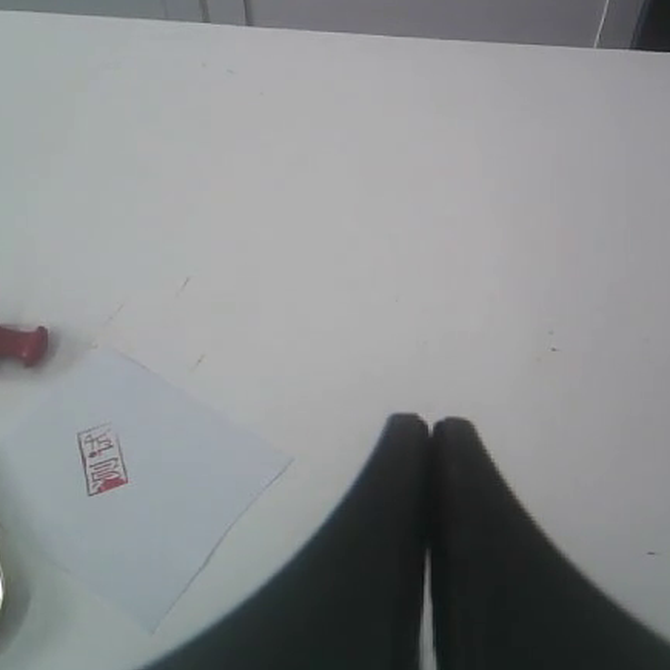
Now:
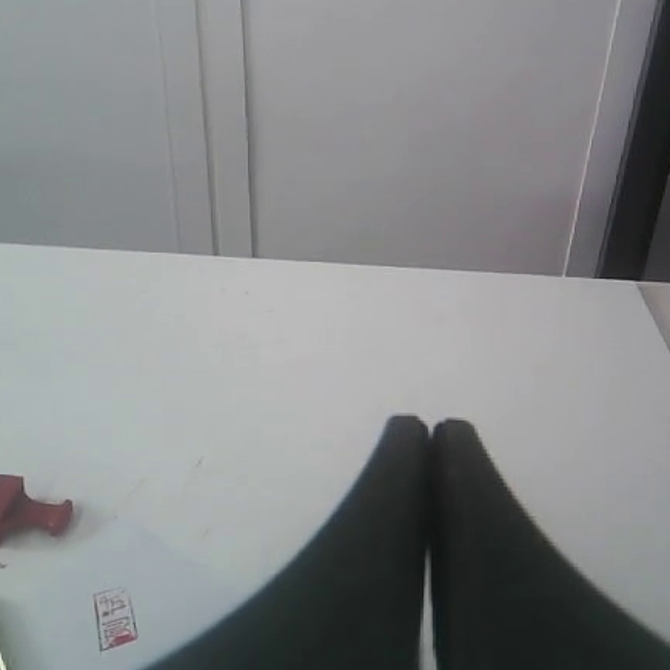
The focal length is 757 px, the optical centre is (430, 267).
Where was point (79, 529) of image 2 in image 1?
[56, 358]
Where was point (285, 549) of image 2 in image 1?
[285, 382]
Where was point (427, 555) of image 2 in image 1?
on the gripper
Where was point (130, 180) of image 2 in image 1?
out of view
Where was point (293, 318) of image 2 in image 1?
[283, 104]
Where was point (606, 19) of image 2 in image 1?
out of view
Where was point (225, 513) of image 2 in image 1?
[217, 341]
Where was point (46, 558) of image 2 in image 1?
[23, 392]
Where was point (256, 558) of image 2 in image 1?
[253, 392]
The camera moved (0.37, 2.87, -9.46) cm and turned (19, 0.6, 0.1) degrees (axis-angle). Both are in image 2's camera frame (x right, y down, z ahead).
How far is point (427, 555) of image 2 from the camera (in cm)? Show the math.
Match in image 1: it moves with the camera, so can't triangulate
Depth by eye ~ 8.6 cm
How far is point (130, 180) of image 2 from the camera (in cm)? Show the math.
Match in image 1: out of view, so can't triangulate
Depth by eye ~ 97.6 cm
